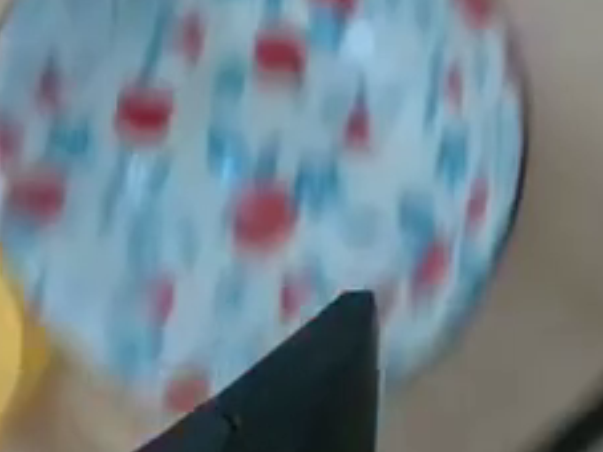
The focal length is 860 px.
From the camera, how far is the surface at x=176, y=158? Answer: 21.9 centimetres
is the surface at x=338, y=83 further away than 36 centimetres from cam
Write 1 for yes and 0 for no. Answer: 0
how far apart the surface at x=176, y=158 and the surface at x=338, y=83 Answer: 4.5 centimetres
